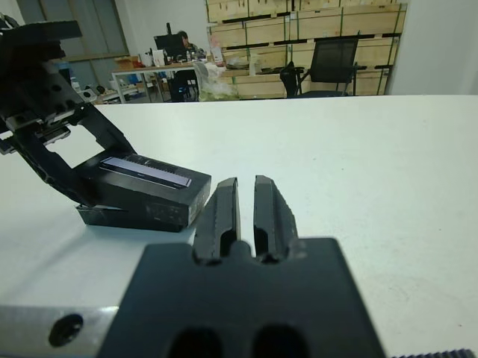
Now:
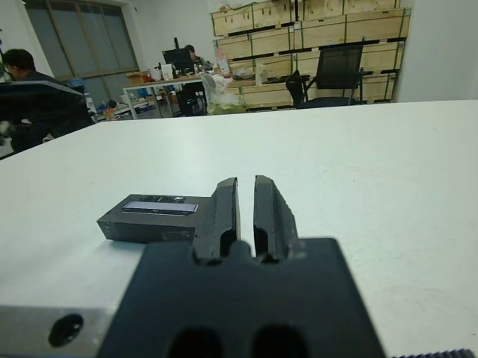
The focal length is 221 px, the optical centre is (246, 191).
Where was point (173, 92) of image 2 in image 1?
[164, 80]
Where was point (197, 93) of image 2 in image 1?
[189, 82]
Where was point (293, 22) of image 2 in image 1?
[289, 11]
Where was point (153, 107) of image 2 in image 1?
[143, 95]
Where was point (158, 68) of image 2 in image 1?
[149, 53]
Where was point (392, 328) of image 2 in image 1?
[376, 316]
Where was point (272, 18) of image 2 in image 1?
[268, 7]
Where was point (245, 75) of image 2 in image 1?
[239, 65]
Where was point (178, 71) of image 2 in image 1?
[169, 58]
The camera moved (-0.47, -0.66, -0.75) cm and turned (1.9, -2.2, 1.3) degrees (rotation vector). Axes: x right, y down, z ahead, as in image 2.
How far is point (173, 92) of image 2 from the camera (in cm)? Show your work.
Same point in image 1: (164, 80)
Lens distortion: small
Corrected for the turn = (164, 80) rotated by (-1.9, 2.2, -1.3) degrees = (172, 92)
Shift in x = 172 - 173 = -1 px, too small to triangulate
Depth ≈ 400.1 cm
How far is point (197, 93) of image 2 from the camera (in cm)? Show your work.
Same point in image 1: (189, 82)
Lens distortion: small
Corrected for the turn = (189, 82) rotated by (-1.9, 2.2, -1.3) degrees = (196, 93)
Shift in x = 196 - 197 = -1 px, too small to triangulate
Depth ≈ 376.5 cm
